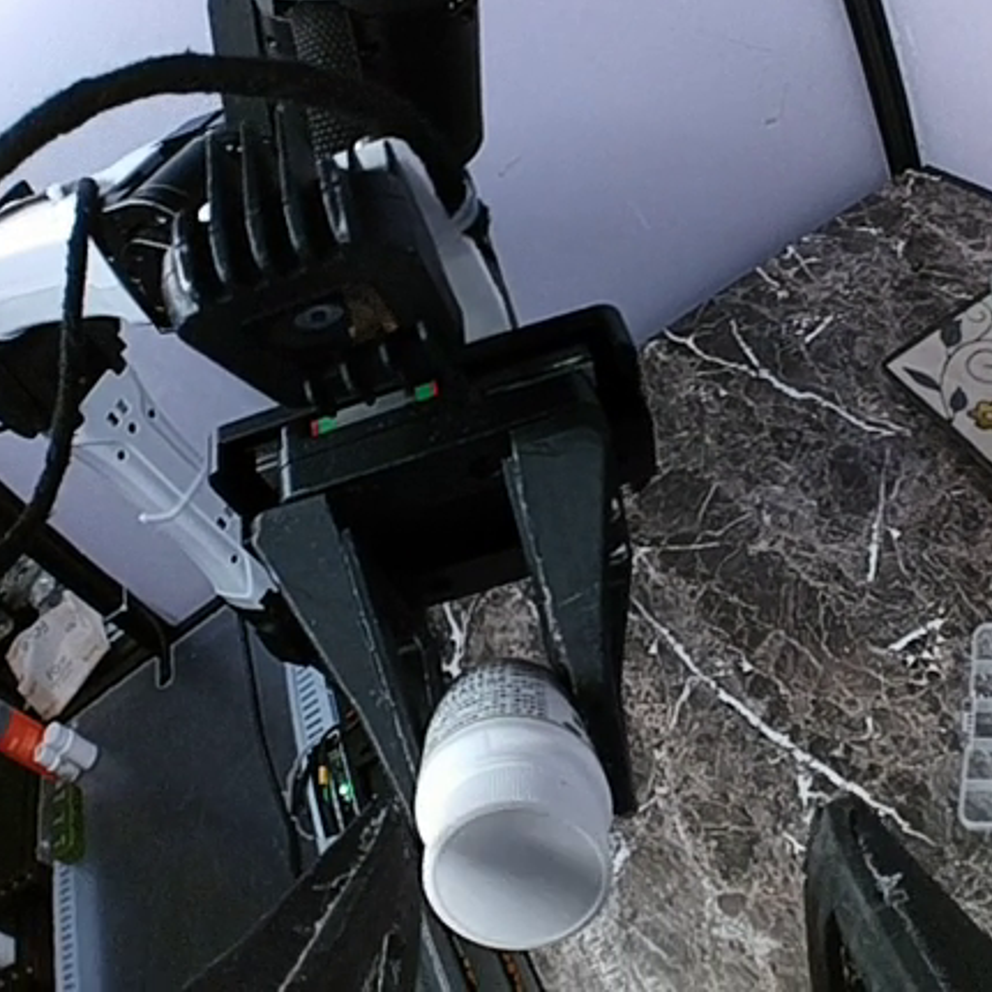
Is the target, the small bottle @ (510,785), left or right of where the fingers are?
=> My answer: left.
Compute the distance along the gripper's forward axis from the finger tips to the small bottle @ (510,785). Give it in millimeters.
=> Roughly 12 mm.
